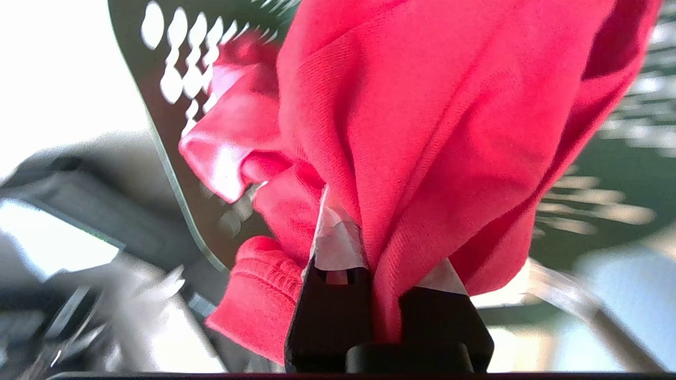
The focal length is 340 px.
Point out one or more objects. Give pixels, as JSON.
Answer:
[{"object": "soft red knit garment", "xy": [422, 131]}]

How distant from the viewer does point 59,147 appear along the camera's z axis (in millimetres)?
532

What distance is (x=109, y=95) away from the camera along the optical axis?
1.659ft

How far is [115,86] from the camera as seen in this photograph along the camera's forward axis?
505mm

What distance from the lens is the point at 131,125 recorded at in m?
0.505
